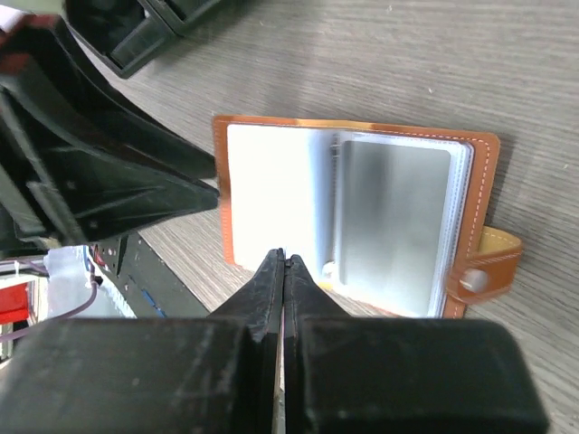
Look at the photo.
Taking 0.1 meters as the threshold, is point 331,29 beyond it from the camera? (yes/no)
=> yes
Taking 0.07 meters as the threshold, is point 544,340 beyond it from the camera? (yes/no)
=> yes
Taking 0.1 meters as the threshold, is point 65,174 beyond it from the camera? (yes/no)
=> yes
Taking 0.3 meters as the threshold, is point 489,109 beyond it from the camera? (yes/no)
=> no
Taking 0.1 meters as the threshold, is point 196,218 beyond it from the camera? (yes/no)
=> yes
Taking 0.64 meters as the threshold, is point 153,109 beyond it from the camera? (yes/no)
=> no
